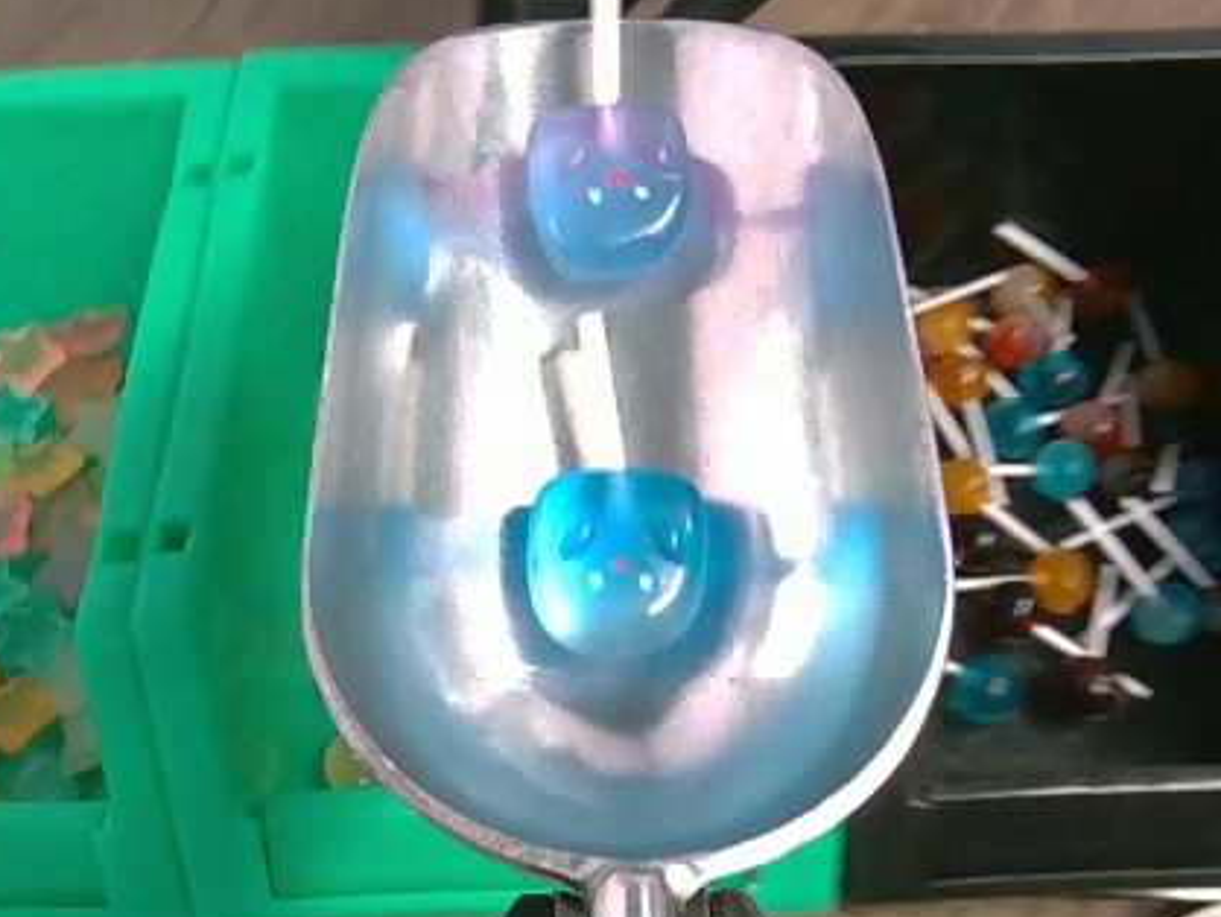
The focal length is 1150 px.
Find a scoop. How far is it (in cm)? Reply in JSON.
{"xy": [711, 389], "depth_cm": 12.6}
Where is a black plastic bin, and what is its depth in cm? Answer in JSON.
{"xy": [1196, 159], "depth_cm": 27.4}
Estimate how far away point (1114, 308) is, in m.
0.305
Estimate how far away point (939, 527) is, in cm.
10.4
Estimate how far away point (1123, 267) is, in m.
0.305
